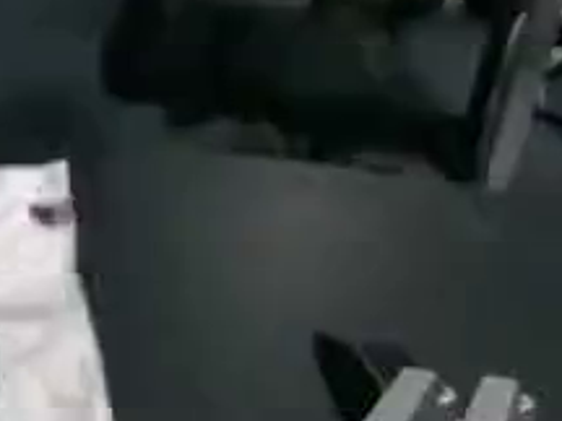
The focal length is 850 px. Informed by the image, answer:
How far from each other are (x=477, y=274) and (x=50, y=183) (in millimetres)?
272

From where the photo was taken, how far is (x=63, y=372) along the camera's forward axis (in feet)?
1.32

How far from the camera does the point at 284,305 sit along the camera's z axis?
48.1 centimetres

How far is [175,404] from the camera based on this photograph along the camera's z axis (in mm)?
400

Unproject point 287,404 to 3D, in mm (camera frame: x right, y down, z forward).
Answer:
(1, 91, 416)

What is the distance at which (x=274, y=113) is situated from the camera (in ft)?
5.49

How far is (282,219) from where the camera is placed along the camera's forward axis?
55.8 cm

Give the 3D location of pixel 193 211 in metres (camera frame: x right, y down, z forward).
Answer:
(-0.058, 0.001, 0.549)

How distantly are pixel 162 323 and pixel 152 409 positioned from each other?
6.3 centimetres

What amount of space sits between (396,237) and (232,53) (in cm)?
109.0

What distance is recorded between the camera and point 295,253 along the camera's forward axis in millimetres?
527

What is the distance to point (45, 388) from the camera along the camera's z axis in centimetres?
39.0

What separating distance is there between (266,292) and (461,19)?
3401mm

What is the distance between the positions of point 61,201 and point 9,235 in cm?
5.1

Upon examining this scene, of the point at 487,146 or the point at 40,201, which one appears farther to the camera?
the point at 487,146

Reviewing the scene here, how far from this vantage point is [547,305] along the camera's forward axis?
52.5cm

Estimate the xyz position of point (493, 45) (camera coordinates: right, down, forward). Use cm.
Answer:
(61.1, -49.2, 263.7)

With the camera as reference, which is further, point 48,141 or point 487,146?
point 487,146

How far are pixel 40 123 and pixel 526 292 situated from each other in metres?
2.13

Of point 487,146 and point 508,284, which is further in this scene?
point 487,146

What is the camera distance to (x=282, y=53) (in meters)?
1.71
